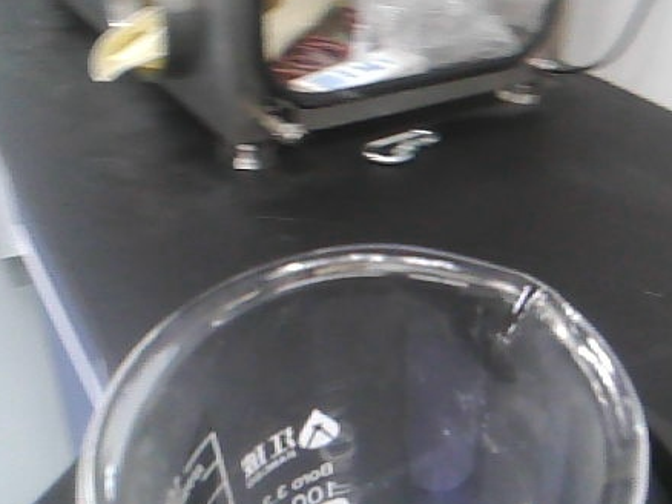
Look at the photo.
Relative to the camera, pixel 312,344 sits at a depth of 11 centimetres.
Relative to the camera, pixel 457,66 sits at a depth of 87 centimetres.
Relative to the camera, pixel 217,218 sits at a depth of 69 centimetres.
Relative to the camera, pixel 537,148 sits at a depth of 84 centimetres.
